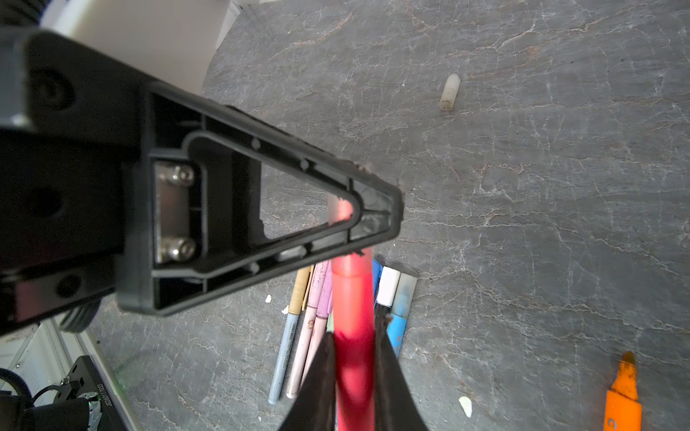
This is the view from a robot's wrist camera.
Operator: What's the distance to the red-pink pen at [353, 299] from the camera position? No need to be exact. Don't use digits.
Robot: eighty-four millimetres
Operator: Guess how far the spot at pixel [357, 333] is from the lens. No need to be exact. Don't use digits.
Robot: eighty-three millimetres
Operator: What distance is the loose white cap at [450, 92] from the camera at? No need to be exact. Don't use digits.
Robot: two hundred seventy-three millimetres
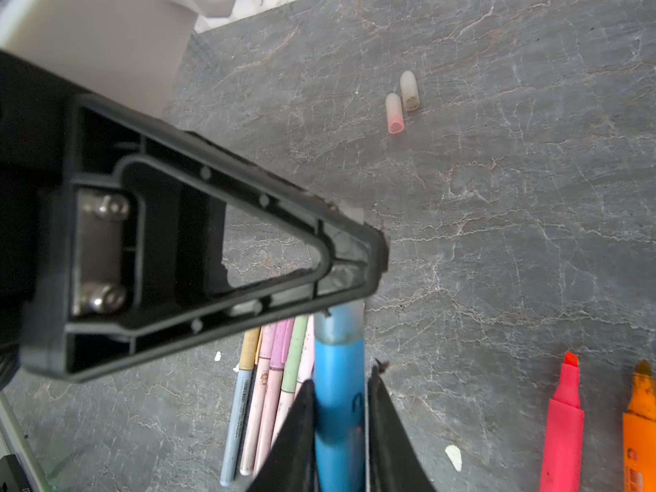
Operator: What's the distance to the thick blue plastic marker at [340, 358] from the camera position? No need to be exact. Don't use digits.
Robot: eighty-one millimetres
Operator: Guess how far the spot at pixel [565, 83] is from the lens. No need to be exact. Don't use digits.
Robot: two hundred ten millimetres
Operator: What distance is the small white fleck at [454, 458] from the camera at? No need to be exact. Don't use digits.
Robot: one hundred seventy-one millimetres
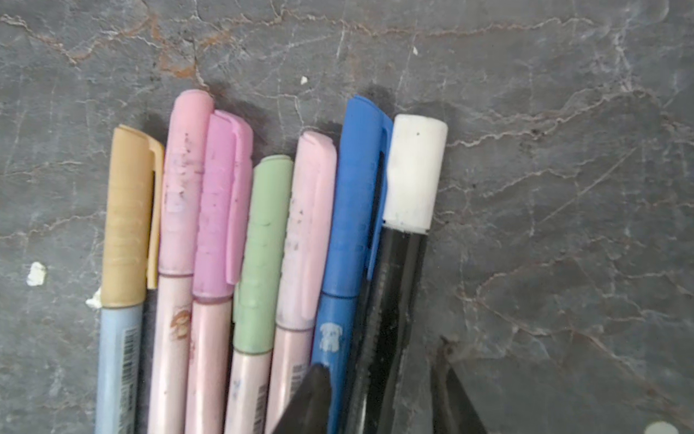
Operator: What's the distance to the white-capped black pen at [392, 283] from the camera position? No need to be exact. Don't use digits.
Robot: one hundred eleven millimetres
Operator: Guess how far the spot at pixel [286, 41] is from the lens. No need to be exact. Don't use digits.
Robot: one hundred thirty-one millimetres
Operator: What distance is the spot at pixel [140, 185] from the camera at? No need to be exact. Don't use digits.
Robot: one hundred thirty-three millimetres
